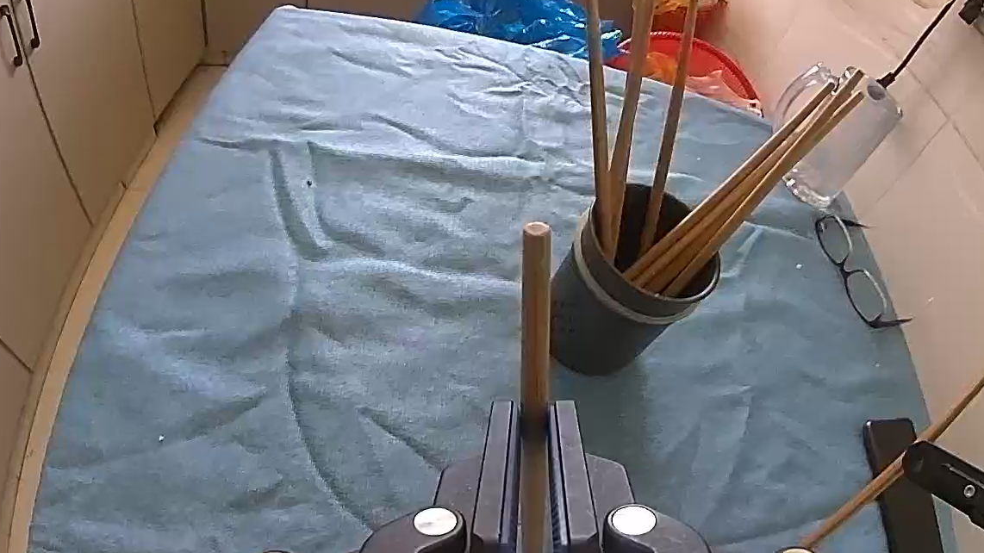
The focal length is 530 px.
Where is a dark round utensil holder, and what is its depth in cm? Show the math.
Position in the image: (607, 317)
Edges: (573, 243), (662, 332)
Apparent size = sqrt((662 - 573)**2 + (332 - 243)**2) = 126 px
True size ~ 6.9 cm
Distance from the camera = focal length * true size / apparent size = 530 * 6.9 / 126 = 29.0 cm
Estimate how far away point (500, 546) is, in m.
0.07
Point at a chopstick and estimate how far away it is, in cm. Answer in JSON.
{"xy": [675, 115], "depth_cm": 27.8}
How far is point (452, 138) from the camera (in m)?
0.43
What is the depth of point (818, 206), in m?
0.54
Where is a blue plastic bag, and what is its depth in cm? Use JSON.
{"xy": [517, 3], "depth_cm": 81.4}
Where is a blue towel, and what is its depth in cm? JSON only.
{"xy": [302, 337], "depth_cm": 29.3}
